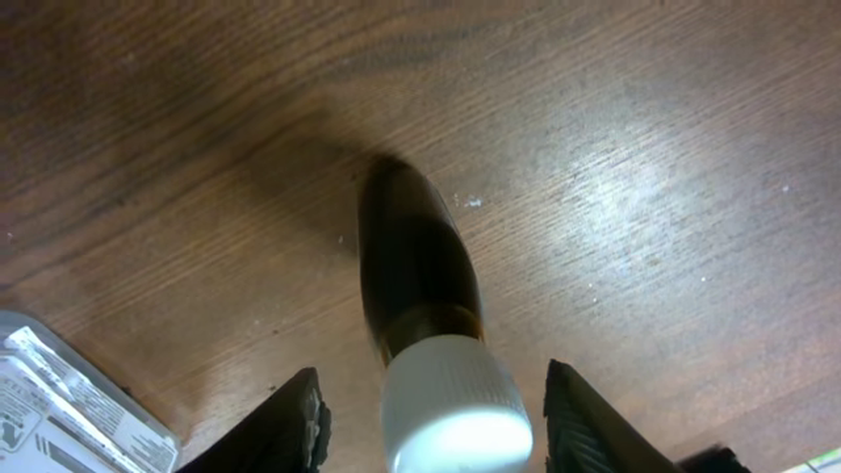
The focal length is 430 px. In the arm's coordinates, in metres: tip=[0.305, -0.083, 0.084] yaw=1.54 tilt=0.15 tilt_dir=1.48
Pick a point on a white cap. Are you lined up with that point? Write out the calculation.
White cap: at (456, 427)
Going straight down, the gripper lands at: (415, 391)
Error right in the image: about 0.005 m
Error up in the image: about 0.008 m (measured parallel to the ground, though from here the point appears below the landing spot)
Image right, in the arm's axes = (cos(yaw), sin(yaw)) = (cos(1.54), sin(1.54)) = (0.031, 1.000)
Image up, in the arm's axes = (-sin(yaw), cos(yaw)) = (-1.000, 0.031)
Move = error right * image right + error up * image up = 0.005 * (0.031, 1.000) + 0.008 * (-1.000, 0.031) = (-0.008, 0.005) m
New position = tip + move = (0.305, -0.083) + (-0.008, 0.005) = (0.297, -0.078) m
Distance to move = sqrt((-0.008)^2 + 0.005^2) = 0.009 m
Lined up (within 0.02 m)? 0.009 < 0.02, so yes
